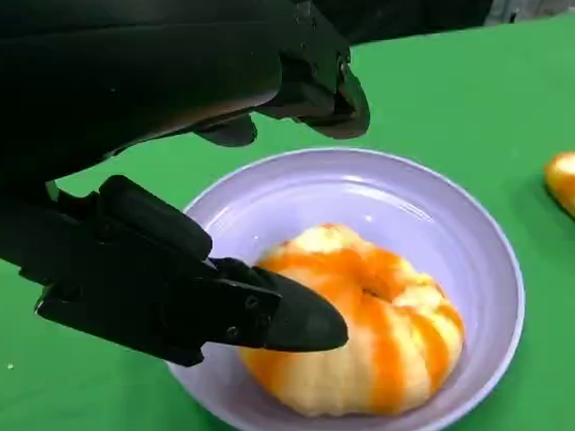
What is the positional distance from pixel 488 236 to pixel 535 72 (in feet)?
0.853

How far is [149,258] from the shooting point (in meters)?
0.093

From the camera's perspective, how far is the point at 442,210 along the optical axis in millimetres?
257

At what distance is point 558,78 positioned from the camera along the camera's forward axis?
38.2 centimetres

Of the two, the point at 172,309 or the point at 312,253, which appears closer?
the point at 172,309

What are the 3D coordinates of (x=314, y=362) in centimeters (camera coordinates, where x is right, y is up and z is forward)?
(1.1, -6.0, 16.5)

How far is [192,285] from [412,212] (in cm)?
19.8

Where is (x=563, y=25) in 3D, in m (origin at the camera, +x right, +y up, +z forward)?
(0.328, 0.227, 0.469)

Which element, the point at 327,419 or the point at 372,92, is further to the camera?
the point at 372,92

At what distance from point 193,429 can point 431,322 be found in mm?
118

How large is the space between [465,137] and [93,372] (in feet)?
1.019

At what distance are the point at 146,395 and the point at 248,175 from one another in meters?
0.148

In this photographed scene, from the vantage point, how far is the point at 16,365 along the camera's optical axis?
220 mm

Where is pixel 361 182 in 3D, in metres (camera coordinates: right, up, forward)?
(0.052, 0.023, 0.285)

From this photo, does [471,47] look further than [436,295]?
Yes

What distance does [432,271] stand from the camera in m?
0.234

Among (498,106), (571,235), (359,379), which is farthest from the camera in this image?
(498,106)

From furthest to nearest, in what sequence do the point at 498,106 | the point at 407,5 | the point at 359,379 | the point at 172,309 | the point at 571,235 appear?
the point at 407,5 > the point at 498,106 > the point at 571,235 > the point at 359,379 > the point at 172,309

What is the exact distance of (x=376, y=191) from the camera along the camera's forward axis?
11.06 inches

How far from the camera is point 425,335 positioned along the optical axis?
172 millimetres

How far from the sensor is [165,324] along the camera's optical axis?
10.0 cm

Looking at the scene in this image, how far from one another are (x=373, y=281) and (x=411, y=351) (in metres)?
0.039

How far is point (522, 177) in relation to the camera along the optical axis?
28.8 centimetres
